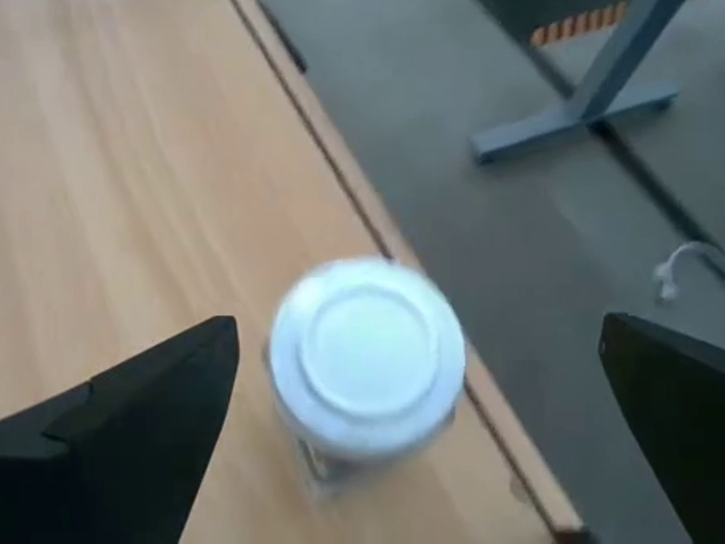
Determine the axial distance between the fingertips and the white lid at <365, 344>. Around 0.6 cm to go.
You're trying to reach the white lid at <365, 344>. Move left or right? Confirmed: left.
